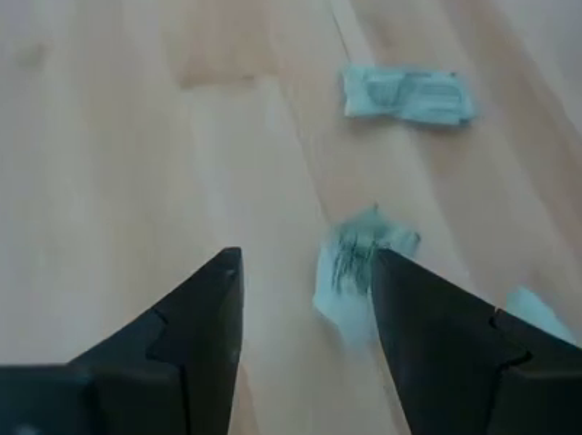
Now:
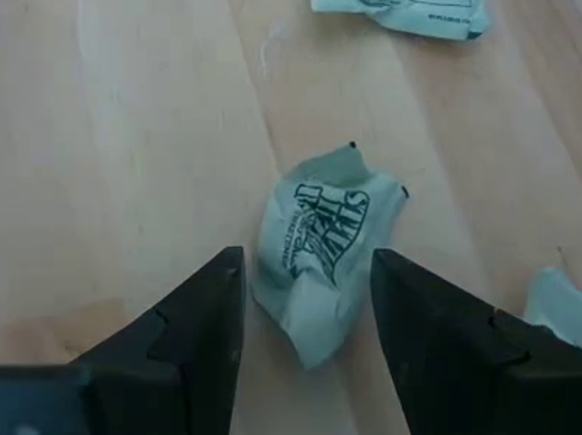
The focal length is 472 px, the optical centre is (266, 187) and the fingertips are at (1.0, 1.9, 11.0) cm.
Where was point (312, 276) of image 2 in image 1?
[351, 298]
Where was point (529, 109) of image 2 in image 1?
[511, 171]
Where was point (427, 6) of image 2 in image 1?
[429, 102]
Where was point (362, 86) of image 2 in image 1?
[385, 163]
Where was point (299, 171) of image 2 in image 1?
[342, 225]
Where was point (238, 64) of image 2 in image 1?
[298, 155]
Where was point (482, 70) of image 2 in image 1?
[474, 144]
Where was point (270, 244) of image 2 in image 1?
[323, 280]
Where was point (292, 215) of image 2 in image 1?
[336, 257]
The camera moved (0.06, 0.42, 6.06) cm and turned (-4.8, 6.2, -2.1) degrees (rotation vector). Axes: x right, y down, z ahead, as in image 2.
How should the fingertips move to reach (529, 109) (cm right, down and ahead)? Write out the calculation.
Same point in image 1: (511, 171)
Lens distortion: small
With the camera's turn undone = (511, 171) rotated by (4.8, -6.2, 2.1) degrees = (452, 141)
Shift in x = 452 − 529 = -77 px
Pixels from centre = 452 − 266 = 186 px
Depth = (focal length × move right − pixels from centre × move ahead) / shift = (472 × 0.06 − 186 × 6.06) / (-77) = (28.32 − 1127.16) / (-77) = -1098.84 / (-77) = 14.3 cm
Right of the camera = (x − centre x) × depth / focal length = (529 − 266) × 14.3 / 472 = 8.0 cm
Down from the camera = (y − centre y) × depth / focal length = (109 − 187) × 14.3 / 472 = -2.4 cm
From the fingertips = (right, down, depth) − fingertips = (8.0, -2.4, 14.3) − (1.0, 1.9, 11.0) = (7.0, -4.3, 3.3) cm
Between the fingers? no
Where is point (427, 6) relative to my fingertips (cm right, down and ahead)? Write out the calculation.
Same point in image 1: (429, 102)
Lens distortion: small
With the camera's turn undone = (429, 102) rotated by (4.8, -6.2, 2.1) degrees = (380, 69)
Shift in y = 69 − 6 = 63 px
Pixels from centre = 69 − 187 = -118 px
Depth = (focal length × move down − pixels from centre × move ahead) / shift = (472 × 0.42 − (-118) × 6.06) / 63 = (198.24 − (-715.08)) / 63 = 913.32 / 63 = 14.5 cm
Right of the camera = (x − centre x) × depth / focal length = (427 − 266) × 14.5 / 472 = 4.9 cm
Down from the camera = (y − centre y) × depth / focal length = (6 − 187) × 14.5 / 472 = -5.6 cm
From the fingertips = (right, down, depth) − fingertips = (4.9, -5.6, 14.5) − (1.0, 1.9, 11.0) = (3.9, -7.5, 3.5) cm
Between the fingers? no
